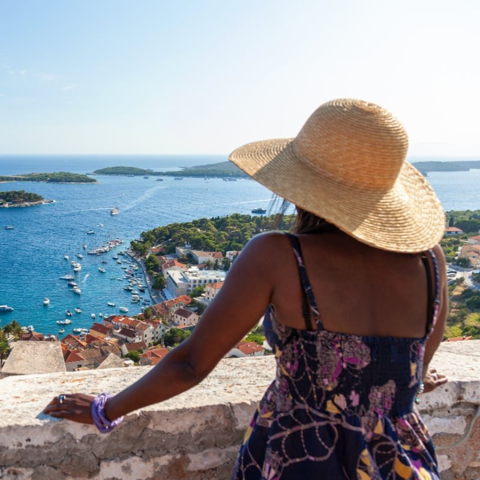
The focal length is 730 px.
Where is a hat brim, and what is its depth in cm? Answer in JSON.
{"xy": [351, 203], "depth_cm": 131.4}
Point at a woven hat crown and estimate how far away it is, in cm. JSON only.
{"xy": [353, 143], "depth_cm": 132.0}
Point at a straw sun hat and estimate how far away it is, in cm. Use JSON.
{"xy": [351, 176], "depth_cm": 133.6}
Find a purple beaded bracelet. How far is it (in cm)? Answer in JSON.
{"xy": [101, 414], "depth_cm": 149.5}
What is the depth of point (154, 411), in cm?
160.5
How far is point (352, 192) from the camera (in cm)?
133.4
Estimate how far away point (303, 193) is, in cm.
131.7
